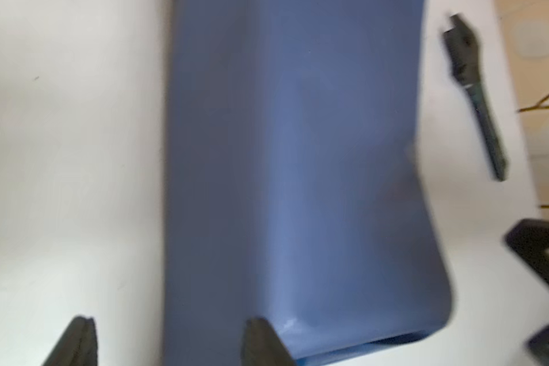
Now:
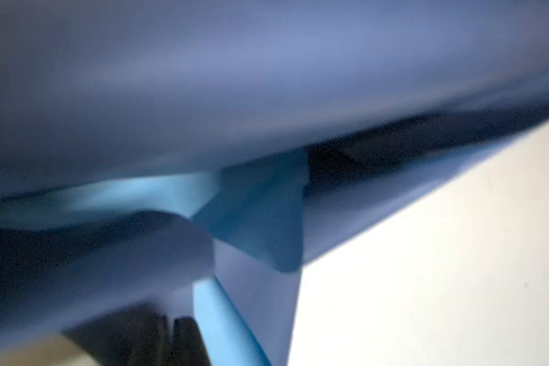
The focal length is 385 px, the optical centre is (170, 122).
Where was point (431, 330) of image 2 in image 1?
out of view
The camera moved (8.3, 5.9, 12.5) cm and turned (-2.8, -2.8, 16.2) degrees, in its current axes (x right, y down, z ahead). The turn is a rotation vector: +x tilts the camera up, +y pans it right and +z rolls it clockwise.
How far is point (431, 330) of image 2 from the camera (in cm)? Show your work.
Match in image 1: out of view, so can't triangulate
Depth by eye ≈ 14.7 cm
